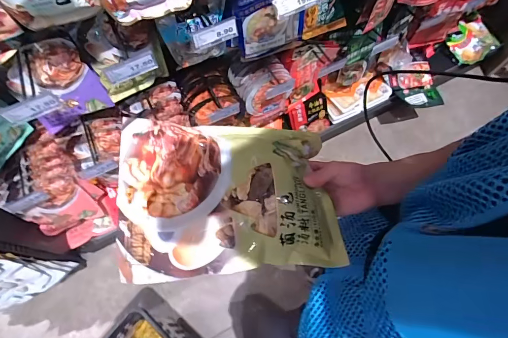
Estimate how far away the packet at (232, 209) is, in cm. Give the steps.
Edges: (116, 199), (330, 199)
True size ≈ 27.3 cm
Apparent size = 330 - 116 = 214 px
Focal length ≈ 330 px
Depth = focal length * true size / apparent size = 330 * 27.3 / 214 = 42.1 cm
